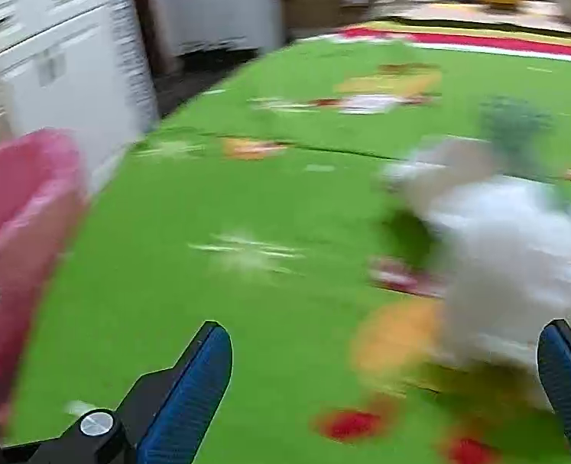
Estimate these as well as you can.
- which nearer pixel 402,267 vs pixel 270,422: pixel 270,422
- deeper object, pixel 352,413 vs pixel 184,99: pixel 184,99
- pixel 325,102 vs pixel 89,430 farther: pixel 325,102
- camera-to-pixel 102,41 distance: 185 cm
